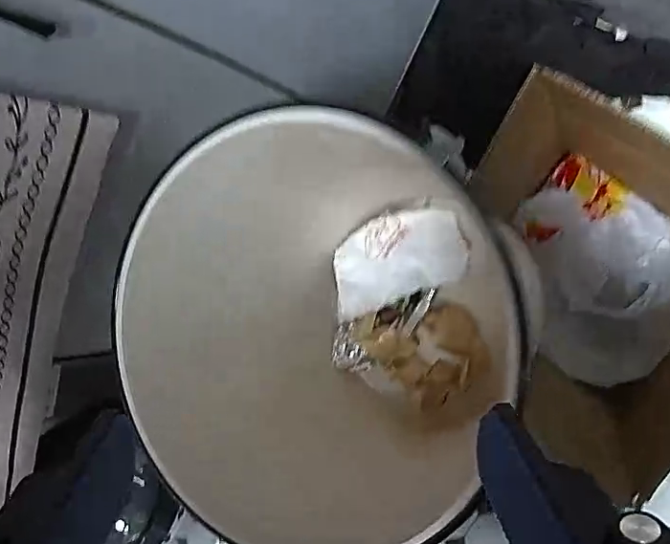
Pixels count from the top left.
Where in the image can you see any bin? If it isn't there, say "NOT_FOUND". (247, 293)
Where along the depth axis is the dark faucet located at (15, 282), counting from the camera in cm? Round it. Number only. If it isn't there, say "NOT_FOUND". NOT_FOUND
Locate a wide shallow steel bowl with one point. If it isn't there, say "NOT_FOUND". NOT_FOUND
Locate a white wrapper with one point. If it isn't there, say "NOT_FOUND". (400, 254)
